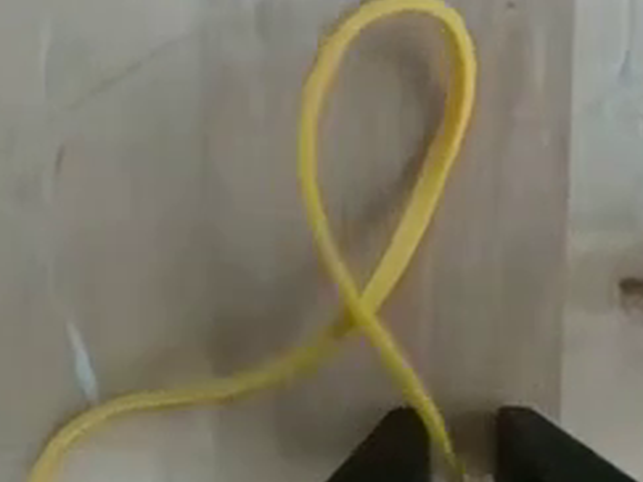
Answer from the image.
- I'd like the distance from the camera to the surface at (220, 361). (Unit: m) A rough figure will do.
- 0.10m, roughly.
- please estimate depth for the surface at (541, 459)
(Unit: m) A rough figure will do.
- Its depth is about 0.09m.
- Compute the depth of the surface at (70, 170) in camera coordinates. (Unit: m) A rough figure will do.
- 0.10m or so.
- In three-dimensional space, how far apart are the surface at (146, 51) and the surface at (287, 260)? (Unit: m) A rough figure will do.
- 0.03m or so.
